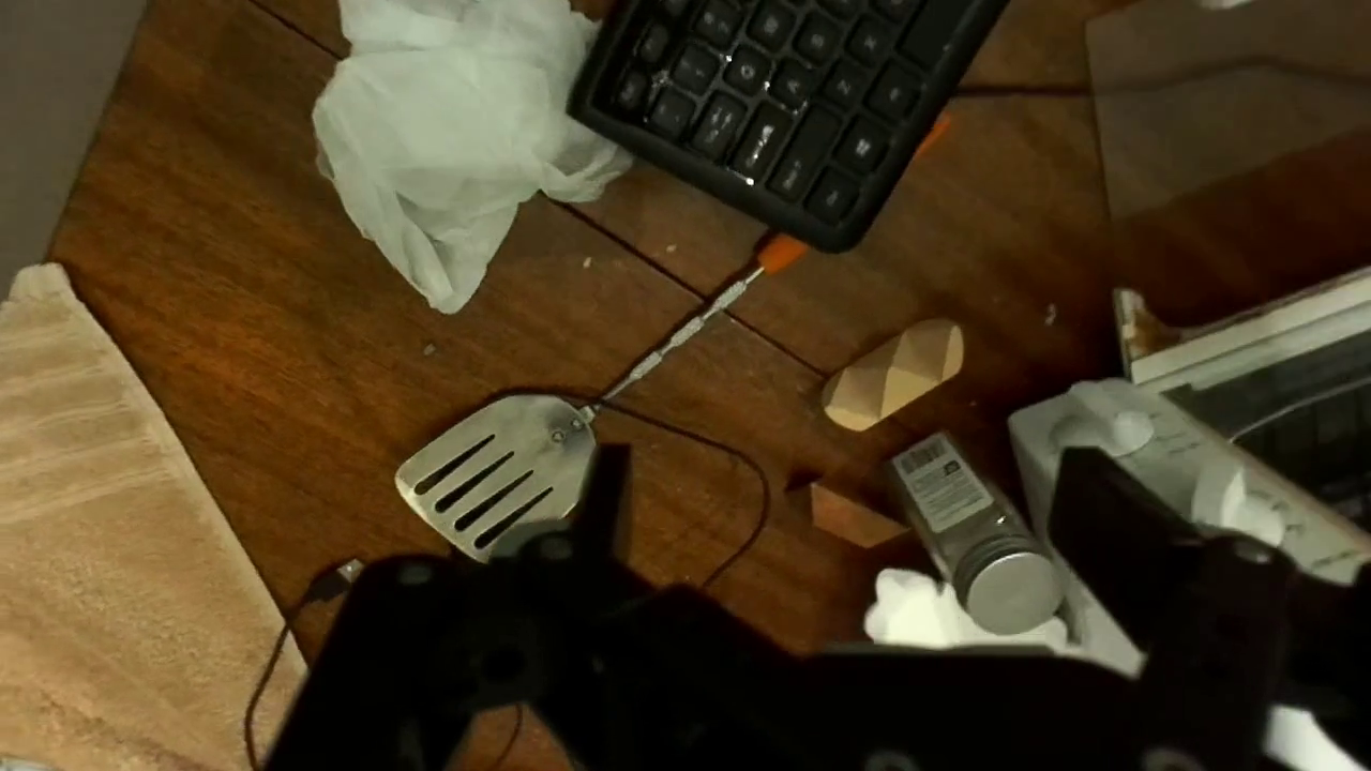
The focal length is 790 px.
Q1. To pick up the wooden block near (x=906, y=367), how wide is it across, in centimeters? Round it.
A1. 3 centimeters

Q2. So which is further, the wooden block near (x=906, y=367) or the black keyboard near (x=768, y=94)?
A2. the wooden block

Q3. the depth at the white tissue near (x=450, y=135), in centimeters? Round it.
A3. 33 centimeters

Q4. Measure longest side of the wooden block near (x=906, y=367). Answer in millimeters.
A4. 74 millimeters

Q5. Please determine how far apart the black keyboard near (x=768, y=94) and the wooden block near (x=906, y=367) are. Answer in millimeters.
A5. 145 millimeters

